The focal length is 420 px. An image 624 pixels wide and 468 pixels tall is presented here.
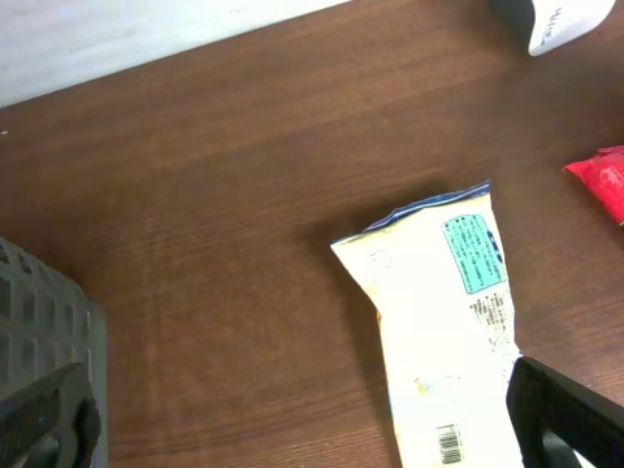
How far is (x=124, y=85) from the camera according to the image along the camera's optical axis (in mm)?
484

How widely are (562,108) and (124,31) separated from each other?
457 millimetres

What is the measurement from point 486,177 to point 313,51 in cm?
23.0

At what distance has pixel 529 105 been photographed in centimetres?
40.7

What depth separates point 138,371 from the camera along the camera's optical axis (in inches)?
14.43

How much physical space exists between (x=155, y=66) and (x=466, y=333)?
1.432 feet

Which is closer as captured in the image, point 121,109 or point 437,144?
point 437,144

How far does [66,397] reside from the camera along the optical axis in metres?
0.084

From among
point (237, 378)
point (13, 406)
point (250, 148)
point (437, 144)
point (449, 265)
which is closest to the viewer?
point (13, 406)

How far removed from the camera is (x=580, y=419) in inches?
2.84

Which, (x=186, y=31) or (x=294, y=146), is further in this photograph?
(x=186, y=31)

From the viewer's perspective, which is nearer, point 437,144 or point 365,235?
point 365,235

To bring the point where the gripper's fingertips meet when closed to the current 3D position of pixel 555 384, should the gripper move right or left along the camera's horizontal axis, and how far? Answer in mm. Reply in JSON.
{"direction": "right", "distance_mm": 49}

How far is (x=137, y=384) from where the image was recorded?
0.363m

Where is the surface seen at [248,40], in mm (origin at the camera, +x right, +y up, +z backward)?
(-73, 221, -482)

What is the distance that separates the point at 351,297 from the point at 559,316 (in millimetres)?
166

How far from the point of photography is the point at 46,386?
0.257 feet

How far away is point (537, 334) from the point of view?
1.102 ft

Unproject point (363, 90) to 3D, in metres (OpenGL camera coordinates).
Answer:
(0.053, 0.148, -0.438)

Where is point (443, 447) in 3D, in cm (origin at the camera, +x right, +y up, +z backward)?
(9.5, -15.5, -30.5)

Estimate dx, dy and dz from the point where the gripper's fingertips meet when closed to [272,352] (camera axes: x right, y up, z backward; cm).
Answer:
(-3.1, -6.7, -26.2)

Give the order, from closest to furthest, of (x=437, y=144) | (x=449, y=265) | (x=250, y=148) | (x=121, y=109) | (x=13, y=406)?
(x=13, y=406) → (x=449, y=265) → (x=437, y=144) → (x=250, y=148) → (x=121, y=109)

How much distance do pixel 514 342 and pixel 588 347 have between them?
7.1cm

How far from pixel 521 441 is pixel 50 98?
0.576 meters

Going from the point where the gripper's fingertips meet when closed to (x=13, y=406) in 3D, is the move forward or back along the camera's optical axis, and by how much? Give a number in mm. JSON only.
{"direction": "back", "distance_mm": 24}

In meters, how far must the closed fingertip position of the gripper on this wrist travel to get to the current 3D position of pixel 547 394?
0.050

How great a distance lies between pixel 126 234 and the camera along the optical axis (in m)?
0.415
